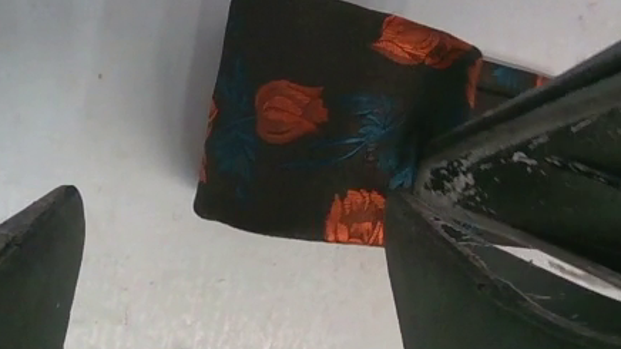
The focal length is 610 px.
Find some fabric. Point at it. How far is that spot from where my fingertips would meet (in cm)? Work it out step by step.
Where the fingertips would meet: pixel (229, 205), depth ~ 14.9 cm
Fabric: pixel (346, 84), depth ~ 16.7 cm
Ahead = object depth - fingertip depth = 16.7 - 14.9 = 1.8 cm
Right of the fingertips ~ 3.2 cm
Down from the fingertips ~ -3.1 cm
Total distance = sqrt(ahead**2 + right**2 + down**2) = sqrt(1.8**2 + 3.2**2 + (-3.1)**2) = 4.8 cm
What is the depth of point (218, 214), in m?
0.176
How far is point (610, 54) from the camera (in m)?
0.153
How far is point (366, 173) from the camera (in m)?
0.169
